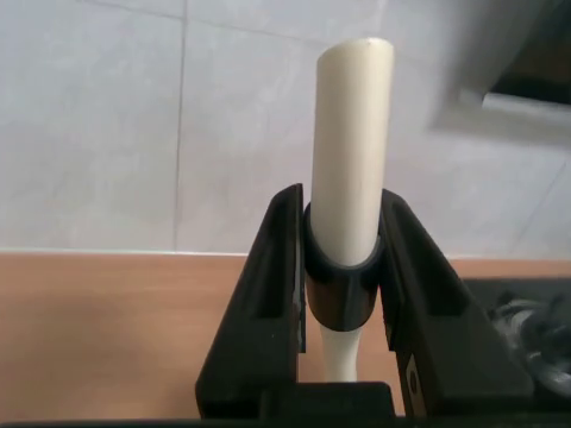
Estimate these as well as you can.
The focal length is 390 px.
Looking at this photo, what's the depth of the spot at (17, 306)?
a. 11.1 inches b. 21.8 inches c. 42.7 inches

b. 21.8 inches

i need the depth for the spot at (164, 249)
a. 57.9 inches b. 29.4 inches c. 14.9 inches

b. 29.4 inches

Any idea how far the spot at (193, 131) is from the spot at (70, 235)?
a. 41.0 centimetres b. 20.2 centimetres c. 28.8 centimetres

c. 28.8 centimetres

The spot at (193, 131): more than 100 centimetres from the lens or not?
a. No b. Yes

a. No

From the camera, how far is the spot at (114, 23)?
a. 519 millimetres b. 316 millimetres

a. 519 millimetres

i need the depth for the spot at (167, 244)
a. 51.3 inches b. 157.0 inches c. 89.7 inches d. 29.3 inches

d. 29.3 inches

